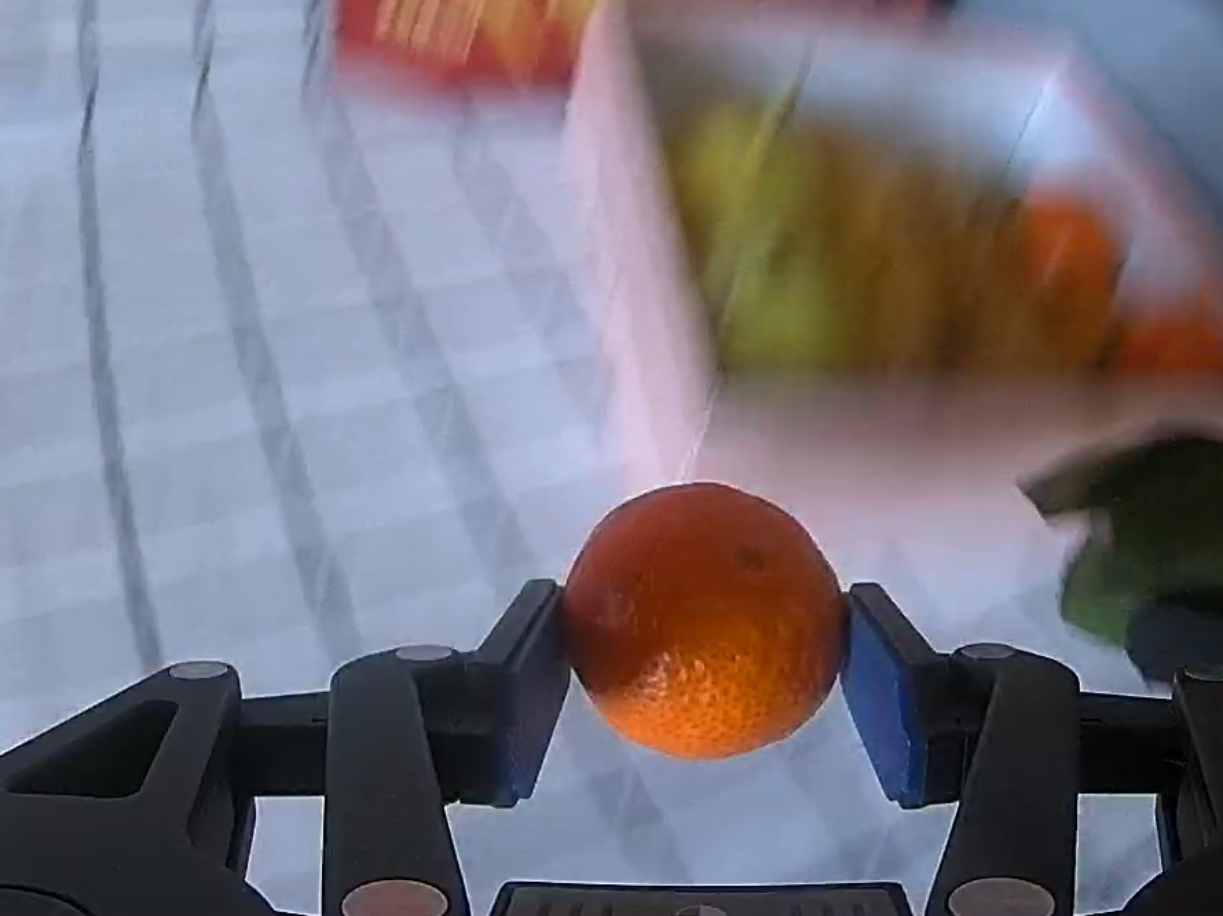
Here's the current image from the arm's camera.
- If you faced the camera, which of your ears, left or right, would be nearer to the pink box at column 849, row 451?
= left
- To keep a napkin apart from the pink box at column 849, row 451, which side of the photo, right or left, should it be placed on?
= left
